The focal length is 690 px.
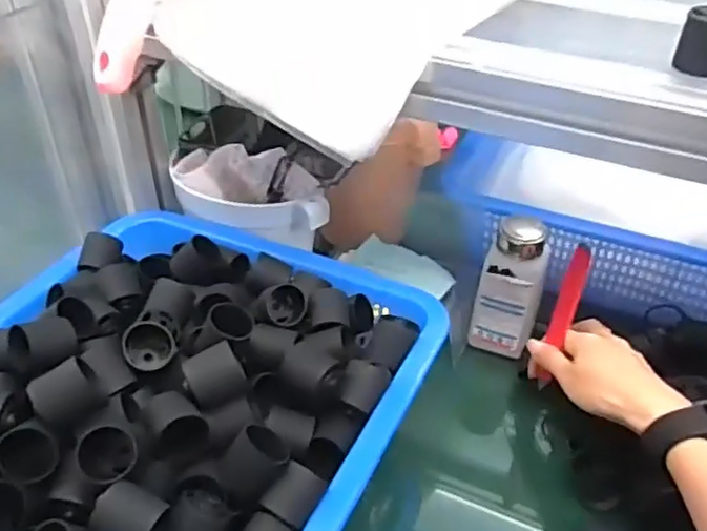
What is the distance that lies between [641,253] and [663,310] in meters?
0.054

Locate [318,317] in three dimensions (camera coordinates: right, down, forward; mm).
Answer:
(-25, 38, 490)

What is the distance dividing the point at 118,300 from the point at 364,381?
0.646 ft

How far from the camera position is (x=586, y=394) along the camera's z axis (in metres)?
0.493

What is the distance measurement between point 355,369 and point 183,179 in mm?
263

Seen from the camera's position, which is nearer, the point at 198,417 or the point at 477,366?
the point at 198,417

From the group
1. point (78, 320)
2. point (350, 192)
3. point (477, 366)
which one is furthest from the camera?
point (350, 192)

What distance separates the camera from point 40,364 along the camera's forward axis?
0.399 m

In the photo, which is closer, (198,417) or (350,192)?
(198,417)

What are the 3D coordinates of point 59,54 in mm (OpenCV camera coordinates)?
(-244, -174, 584)

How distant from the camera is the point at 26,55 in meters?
0.577

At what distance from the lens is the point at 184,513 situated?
0.350 metres

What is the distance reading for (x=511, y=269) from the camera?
588 millimetres

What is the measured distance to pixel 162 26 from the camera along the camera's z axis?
45.1 cm

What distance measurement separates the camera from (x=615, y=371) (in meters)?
0.485

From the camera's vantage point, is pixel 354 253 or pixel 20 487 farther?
pixel 354 253

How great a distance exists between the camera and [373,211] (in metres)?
0.738

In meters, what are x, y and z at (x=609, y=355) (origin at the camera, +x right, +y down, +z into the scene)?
(0.189, 0.068, 0.503)

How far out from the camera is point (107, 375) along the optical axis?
0.398 m

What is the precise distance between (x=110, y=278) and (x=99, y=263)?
1.61 inches

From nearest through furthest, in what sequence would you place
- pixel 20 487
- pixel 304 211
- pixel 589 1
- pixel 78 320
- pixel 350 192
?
1. pixel 20 487
2. pixel 78 320
3. pixel 589 1
4. pixel 304 211
5. pixel 350 192

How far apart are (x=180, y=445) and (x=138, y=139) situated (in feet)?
0.999

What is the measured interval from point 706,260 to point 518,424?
0.710 ft
